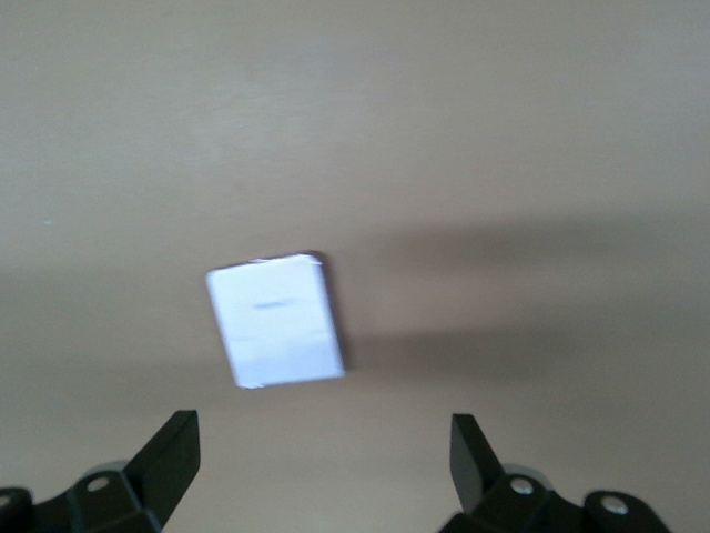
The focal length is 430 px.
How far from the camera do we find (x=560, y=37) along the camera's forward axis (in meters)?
0.243

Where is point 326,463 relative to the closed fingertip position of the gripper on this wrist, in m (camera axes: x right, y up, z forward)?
(-0.012, -0.084, 0.151)

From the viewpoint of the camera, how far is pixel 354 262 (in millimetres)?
280

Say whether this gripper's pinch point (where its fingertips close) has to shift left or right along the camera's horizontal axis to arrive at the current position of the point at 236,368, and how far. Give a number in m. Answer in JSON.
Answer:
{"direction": "left", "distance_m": 0.068}

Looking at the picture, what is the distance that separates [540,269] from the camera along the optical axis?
0.272 m

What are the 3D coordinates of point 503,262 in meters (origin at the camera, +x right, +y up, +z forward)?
(0.092, 0.004, 0.273)

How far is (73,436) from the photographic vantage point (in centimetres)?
32.6

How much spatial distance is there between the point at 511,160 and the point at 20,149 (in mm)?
318

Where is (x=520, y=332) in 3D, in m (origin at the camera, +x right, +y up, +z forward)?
(0.107, -0.042, 0.282)

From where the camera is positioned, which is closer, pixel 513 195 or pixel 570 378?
pixel 513 195

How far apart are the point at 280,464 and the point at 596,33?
348mm

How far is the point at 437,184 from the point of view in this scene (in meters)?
0.266

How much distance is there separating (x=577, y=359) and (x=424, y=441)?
0.119 m

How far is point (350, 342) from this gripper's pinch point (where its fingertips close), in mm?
129

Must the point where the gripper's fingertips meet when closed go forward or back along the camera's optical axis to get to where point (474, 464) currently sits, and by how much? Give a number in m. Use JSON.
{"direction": "back", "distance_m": 0.047}

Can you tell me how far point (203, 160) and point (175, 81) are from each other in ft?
0.164

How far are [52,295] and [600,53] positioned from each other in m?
0.387

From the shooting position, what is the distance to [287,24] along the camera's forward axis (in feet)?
0.830

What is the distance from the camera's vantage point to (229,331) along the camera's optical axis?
0.276m

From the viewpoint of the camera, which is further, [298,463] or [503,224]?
[298,463]

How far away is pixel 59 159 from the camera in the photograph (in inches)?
11.05

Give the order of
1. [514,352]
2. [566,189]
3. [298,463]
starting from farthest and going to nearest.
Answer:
[298,463]
[514,352]
[566,189]

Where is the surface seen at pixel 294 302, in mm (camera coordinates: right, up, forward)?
(-39, -21, 268)

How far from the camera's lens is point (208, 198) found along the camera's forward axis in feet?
0.914

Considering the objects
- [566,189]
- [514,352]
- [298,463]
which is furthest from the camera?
[298,463]

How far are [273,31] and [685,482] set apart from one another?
1.322 feet

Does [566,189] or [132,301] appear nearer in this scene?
[566,189]
